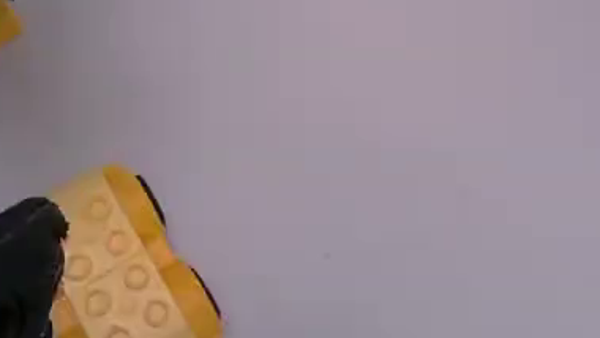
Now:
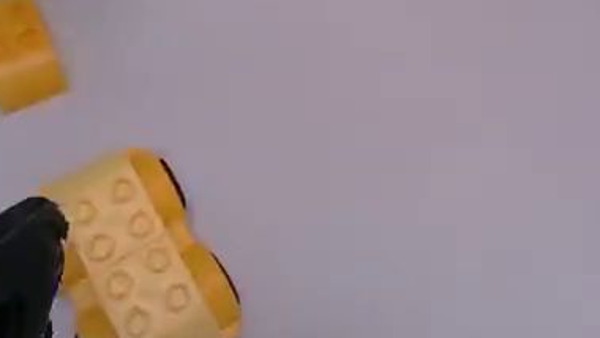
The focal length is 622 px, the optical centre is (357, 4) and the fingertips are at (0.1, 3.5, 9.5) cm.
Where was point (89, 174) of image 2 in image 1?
[64, 194]
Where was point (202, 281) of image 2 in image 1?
[181, 297]
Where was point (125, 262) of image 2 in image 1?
[103, 281]
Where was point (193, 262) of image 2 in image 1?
[171, 278]
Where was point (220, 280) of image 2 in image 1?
[199, 294]
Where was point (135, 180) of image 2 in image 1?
[110, 198]
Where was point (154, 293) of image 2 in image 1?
[133, 310]
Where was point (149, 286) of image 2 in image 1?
[127, 304]
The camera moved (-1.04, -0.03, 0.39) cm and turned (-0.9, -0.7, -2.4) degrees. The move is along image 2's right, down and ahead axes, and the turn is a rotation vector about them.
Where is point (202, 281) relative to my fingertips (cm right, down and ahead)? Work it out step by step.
Match in image 1: (181, 297)
Lens distortion: small
Without the rotation = (181, 297) rotated by (0.9, 0.7, 2.4) degrees = (179, 277)
Parallax in x = 179 − 202 = -23 px
Pixels from centre = 179 − 357 = -178 px
Depth = (focal length × move right − pixels from centre × move ahead) / parallax = (622 × (-1.04) − (-178) × 0.39) / (-23) = (-646.88 − (-69.42)) / (-23) = -577.46 / (-23) = 25.1 cm
Right of the camera = (x − centre x) × depth / focal length = (202 − 357) × 25.1 / 622 = -6.3 cm
Down from the camera = (y − centre y) × depth / focal length = (281 − 4) × 25.1 / 622 = 11.2 cm
Offset = (right, down, depth) − fingertips = (-6.3, 11.2, 25.1) − (0.1, 3.5, 9.5) = (-6.4, 7.7, 15.6) cm
Between the fingers? no
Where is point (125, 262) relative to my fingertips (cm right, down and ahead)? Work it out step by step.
Match in image 1: (103, 281)
Lens distortion: small
Without the rotation = (103, 281) rotated by (0.9, 0.7, 2.4) degrees = (102, 257)
Parallax in x = 102 − 125 = -23 px
Pixels from centre = 102 − 357 = -255 px
Depth = (focal length × move right − pixels from centre × move ahead) / parallax = (622 × (-1.04) − (-255) × 0.39) / (-23) = (-646.88 − (-99.45)) / (-23) = -547.43 / (-23) = 23.8 cm
Right of the camera ≈ -9.0 cm
Down from the camera ≈ 10.0 cm
Offset = (right, down, depth) − fingertips = (-9.0, 10.0, 23.8) − (0.1, 3.5, 9.5) = (-9.1, 6.5, 14.3) cm
Between the fingers? no
